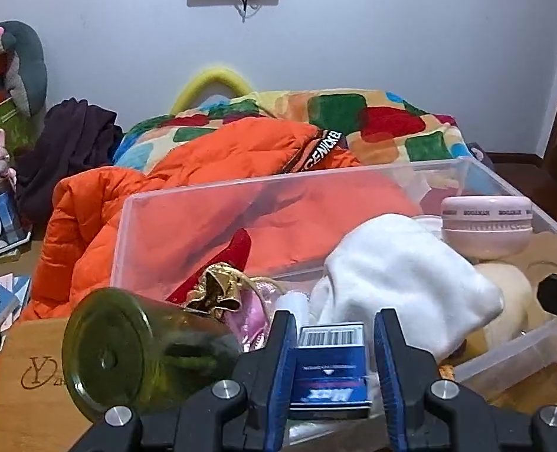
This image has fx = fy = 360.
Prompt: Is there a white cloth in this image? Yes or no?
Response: Yes.

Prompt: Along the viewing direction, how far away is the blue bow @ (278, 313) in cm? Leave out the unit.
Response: Blue bow not visible.

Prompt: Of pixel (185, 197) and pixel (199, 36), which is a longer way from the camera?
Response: pixel (199, 36)

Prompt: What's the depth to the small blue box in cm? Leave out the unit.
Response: 11.1

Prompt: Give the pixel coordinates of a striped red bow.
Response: Striped red bow not visible.

